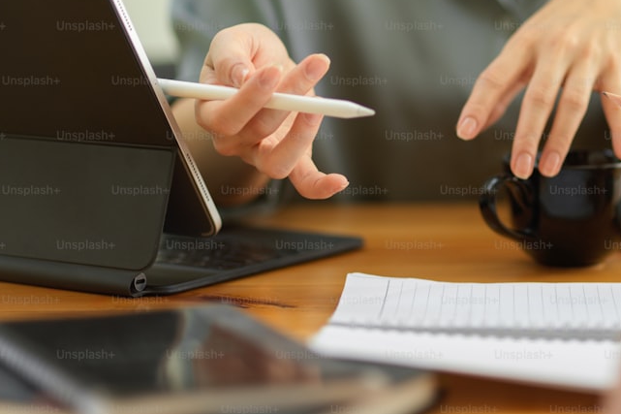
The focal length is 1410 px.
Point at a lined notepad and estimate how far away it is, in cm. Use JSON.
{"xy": [493, 326], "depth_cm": 82.1}
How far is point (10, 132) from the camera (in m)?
1.012
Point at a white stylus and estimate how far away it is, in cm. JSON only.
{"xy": [272, 101], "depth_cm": 98.9}
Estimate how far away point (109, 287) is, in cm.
96.1
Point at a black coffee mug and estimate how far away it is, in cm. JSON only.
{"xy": [567, 207], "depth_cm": 103.7}
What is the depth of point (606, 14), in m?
1.163
